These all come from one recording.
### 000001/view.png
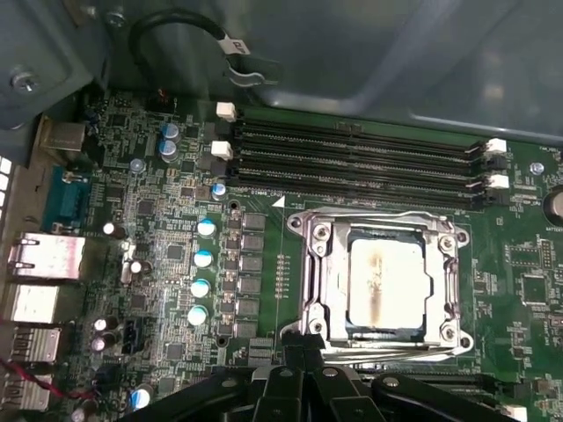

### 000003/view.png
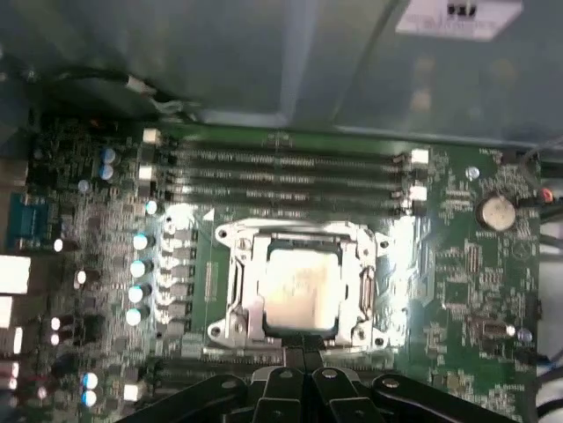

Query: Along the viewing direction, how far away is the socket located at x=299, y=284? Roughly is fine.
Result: It's 197 millimeters away.
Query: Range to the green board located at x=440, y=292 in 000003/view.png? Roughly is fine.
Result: Roughly 208 millimeters from the viewpoint.
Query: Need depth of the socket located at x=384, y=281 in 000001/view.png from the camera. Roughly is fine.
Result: 177 millimeters from the camera.
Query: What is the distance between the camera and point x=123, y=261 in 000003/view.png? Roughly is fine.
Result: Close to 201 millimeters.
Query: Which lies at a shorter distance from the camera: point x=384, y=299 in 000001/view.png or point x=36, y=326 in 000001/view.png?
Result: Should be point x=36, y=326 in 000001/view.png.
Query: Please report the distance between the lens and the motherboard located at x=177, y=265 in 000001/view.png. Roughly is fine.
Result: Approximately 171 millimeters.
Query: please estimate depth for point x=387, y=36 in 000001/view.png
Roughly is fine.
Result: That's 141 millimeters.
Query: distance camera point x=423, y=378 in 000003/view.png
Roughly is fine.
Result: That's 204 millimeters.
